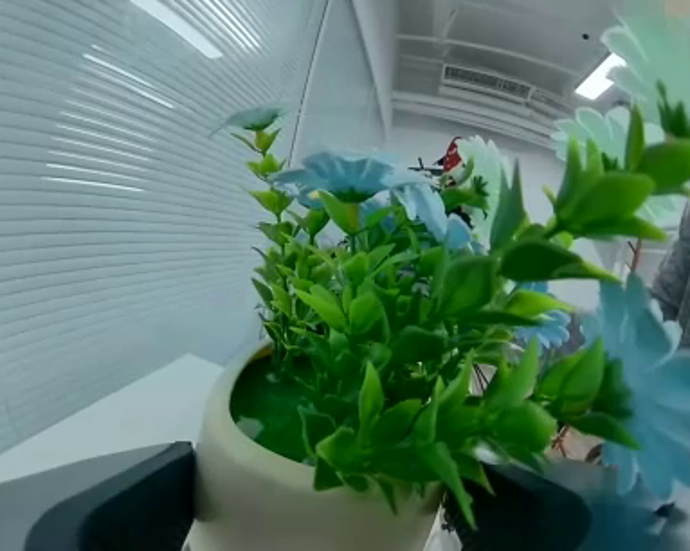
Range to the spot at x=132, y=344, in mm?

Roughly 510 mm from the viewpoint.

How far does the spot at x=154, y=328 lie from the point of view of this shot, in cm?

It's roughly 57.1 cm from the lens.

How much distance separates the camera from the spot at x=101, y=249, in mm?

Roughly 409 mm from the viewpoint.

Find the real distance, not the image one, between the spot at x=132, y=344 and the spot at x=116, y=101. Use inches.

That's roughly 20.2 in.

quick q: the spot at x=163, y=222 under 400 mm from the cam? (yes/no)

no

